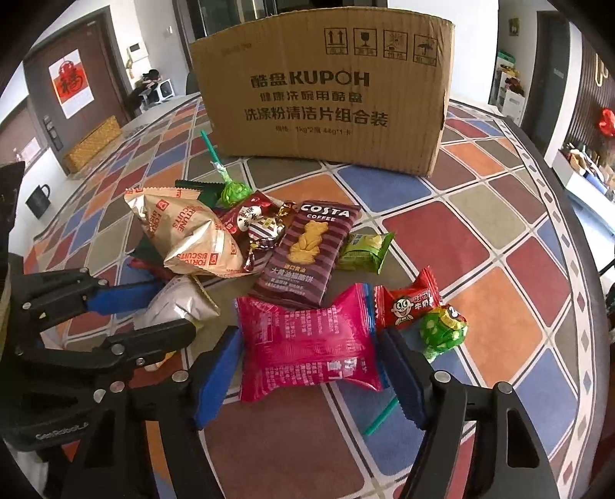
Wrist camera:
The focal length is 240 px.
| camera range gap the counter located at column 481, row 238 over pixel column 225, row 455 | 6.6 cm |
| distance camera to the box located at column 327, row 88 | 14.8 cm |
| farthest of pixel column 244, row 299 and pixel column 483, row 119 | Pixel column 483, row 119 |
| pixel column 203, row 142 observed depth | 30.0 cm |
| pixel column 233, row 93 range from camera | 16.9 cm |
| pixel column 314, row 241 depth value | 15.1 cm |
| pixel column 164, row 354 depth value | 9.8 cm |
